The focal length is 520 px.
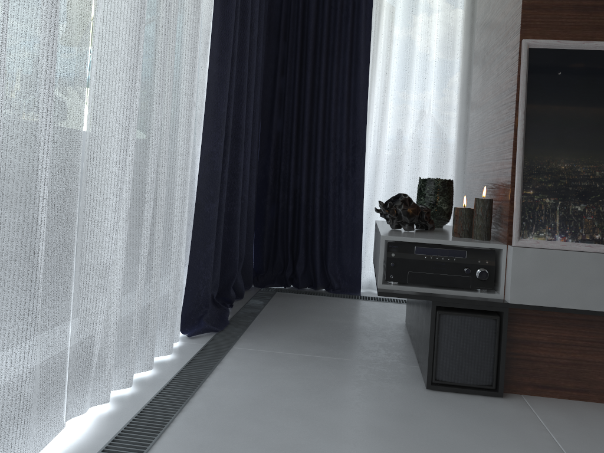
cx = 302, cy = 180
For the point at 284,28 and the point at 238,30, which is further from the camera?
the point at 284,28

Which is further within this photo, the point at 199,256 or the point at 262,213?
the point at 262,213

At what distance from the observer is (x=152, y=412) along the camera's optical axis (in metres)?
1.46

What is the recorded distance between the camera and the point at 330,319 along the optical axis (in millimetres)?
2591

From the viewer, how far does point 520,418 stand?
1580 mm

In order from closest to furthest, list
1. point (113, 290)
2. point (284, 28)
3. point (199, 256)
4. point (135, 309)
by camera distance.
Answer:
point (113, 290)
point (135, 309)
point (199, 256)
point (284, 28)

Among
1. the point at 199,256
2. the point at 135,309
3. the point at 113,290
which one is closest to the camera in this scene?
the point at 113,290

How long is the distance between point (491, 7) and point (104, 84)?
1.67 m

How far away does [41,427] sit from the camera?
1.18 m

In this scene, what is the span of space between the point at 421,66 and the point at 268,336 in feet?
6.49

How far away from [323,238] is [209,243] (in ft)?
3.82

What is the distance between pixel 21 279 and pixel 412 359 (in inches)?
59.4

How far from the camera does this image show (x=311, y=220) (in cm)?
333

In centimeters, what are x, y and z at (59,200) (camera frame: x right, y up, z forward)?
(-56, -5, 120)

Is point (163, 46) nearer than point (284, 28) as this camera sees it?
Yes

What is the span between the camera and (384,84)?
3.32 meters

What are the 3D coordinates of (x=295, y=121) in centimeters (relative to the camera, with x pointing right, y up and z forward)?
(-4, 37, 325)

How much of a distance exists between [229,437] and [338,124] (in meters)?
2.23

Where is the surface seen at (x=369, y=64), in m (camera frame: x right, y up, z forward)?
(0.42, 0.72, 3.26)

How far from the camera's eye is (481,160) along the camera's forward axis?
88.6 inches

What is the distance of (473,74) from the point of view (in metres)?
2.55

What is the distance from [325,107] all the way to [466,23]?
1.04 meters

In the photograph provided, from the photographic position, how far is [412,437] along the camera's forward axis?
141 cm
